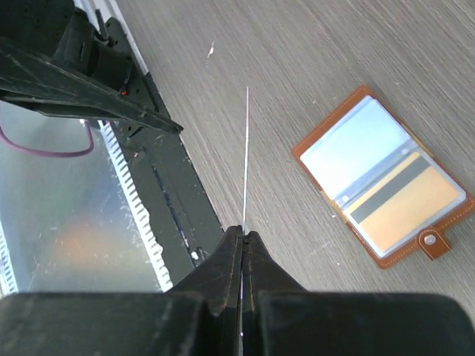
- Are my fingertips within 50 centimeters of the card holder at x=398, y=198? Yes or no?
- yes
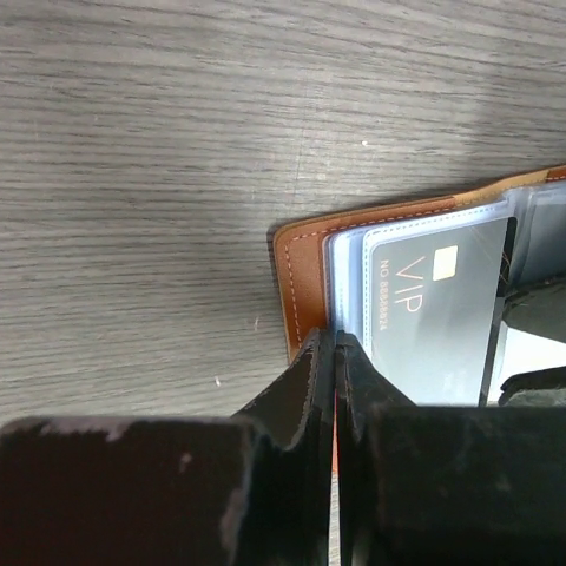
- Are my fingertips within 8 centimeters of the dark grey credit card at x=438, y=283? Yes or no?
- yes
